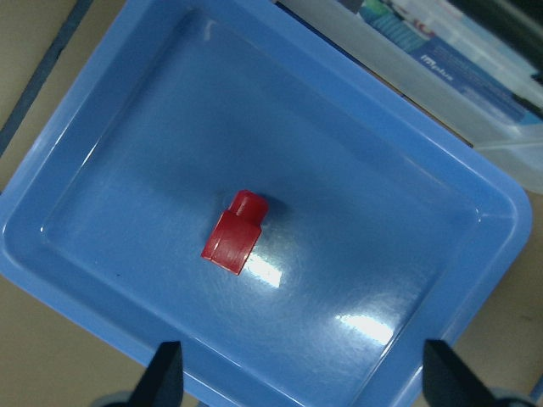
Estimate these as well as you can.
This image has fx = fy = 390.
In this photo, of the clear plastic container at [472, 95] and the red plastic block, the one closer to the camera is the clear plastic container.
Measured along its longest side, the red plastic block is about 56 millimeters.
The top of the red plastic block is 34 millimeters above the table.
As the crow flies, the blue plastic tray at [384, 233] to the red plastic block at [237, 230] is 120 millimeters.
